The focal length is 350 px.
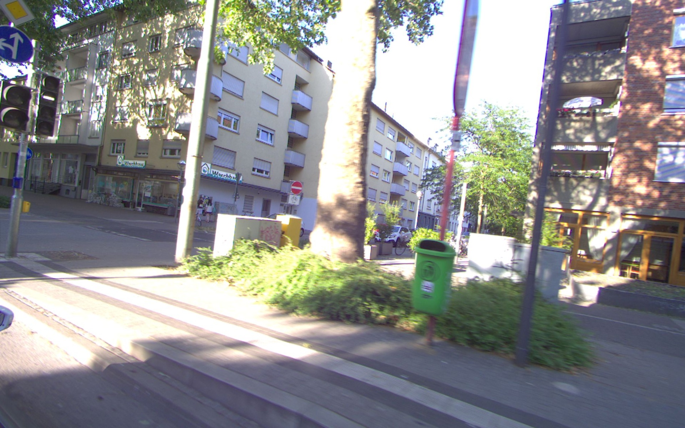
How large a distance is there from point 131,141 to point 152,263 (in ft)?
84.6

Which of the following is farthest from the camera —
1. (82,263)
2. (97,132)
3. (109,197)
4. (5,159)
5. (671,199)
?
(5,159)

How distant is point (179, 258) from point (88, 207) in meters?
22.6

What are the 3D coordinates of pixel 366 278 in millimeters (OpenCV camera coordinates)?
(295, 696, 4618)

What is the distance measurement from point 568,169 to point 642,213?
433 cm

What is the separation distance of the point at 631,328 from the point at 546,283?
106 inches

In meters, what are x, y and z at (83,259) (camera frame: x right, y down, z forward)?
(-5.43, 0.72, 7.33)

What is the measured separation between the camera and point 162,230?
16.2 metres

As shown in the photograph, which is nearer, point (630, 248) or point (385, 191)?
point (630, 248)

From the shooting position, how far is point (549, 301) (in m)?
5.83

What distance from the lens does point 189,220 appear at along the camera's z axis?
793cm

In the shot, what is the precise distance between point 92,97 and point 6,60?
108 ft

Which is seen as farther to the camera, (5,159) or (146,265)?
(5,159)

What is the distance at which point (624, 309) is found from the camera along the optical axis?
909cm

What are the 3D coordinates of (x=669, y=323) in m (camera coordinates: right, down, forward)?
(7.25, 2.15, 7.84)

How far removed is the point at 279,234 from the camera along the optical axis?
822 cm

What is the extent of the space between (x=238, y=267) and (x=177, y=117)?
70.6 ft

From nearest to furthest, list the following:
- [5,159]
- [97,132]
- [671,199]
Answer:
[671,199] < [97,132] < [5,159]

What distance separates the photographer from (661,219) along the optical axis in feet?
53.3

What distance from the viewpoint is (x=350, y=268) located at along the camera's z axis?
15.8 feet

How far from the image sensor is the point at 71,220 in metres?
15.7

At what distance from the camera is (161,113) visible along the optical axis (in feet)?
87.6
